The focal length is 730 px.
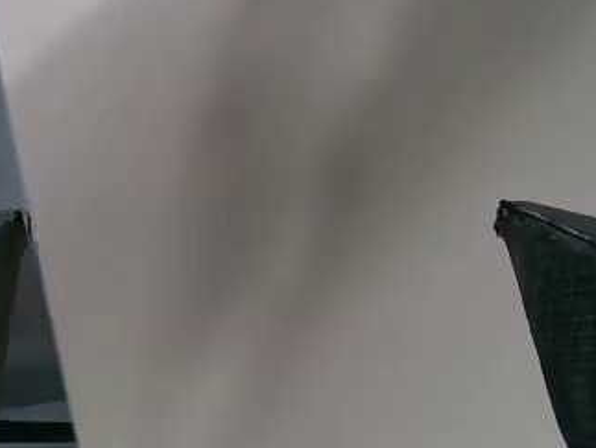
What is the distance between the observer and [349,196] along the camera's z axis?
0.659ft

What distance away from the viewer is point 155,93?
9.32 inches

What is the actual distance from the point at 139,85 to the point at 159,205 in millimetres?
49

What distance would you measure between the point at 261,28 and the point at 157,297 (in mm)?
95

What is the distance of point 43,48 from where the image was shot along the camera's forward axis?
26.0cm

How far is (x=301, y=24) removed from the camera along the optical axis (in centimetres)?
23.3

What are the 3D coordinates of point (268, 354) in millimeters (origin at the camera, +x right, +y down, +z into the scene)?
(-8, 32, 184)

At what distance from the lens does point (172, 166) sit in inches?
8.72

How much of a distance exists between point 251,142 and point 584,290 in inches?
5.68

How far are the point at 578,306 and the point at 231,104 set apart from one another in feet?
0.51

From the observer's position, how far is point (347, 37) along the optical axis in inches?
8.88

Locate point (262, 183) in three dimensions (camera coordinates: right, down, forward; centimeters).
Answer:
(-1.0, -1.2, 21.0)

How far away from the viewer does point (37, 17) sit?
0.27m

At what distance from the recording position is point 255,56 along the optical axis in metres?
0.23

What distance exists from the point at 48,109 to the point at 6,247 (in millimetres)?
169

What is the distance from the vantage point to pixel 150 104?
0.23 meters

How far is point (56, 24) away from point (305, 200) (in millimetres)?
130

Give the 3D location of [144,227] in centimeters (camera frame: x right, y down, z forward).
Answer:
(-4.6, 0.1, 21.5)
